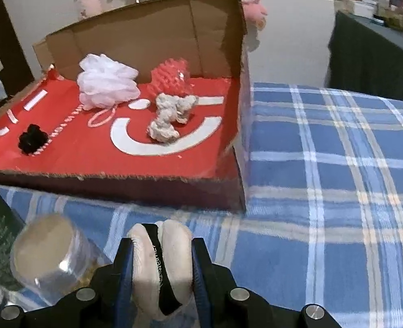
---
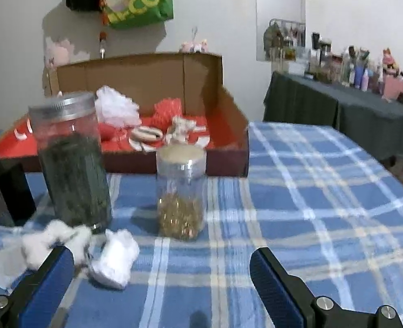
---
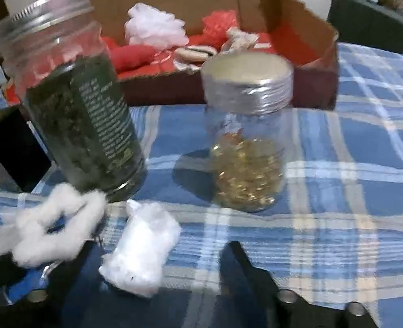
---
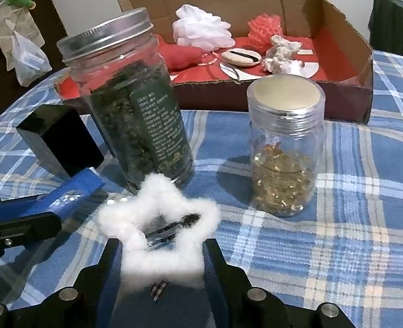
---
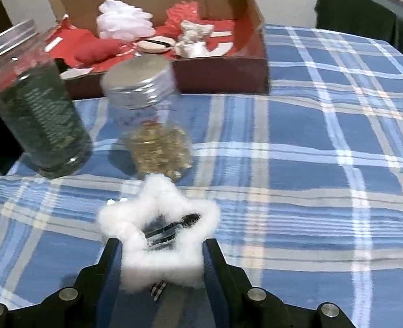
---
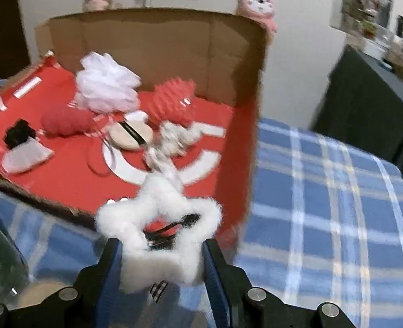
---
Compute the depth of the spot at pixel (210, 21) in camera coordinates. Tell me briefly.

The depth is 30.2 cm.

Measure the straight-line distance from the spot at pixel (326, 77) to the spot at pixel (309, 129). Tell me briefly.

Just about 30.6 cm.

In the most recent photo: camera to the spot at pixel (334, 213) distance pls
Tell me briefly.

Around 24.6 cm.

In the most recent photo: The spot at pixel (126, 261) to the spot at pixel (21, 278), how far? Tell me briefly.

12.1 cm or so.

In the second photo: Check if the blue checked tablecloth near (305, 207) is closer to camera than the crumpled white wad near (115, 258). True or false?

False.

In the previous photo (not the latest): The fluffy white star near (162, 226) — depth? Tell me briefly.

Depth: 12.6 cm.

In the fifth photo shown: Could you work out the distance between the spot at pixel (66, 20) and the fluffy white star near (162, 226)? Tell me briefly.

About 48.7 cm.

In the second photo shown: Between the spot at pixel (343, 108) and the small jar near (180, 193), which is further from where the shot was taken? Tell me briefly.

The more distant is the spot at pixel (343, 108).

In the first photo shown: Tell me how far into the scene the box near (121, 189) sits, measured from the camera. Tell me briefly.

Looks like 18.5 cm.

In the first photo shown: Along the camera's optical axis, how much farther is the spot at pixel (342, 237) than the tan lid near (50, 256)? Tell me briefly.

by 7.2 cm

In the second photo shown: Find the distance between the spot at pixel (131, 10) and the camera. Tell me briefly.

96.0 cm, roughly.

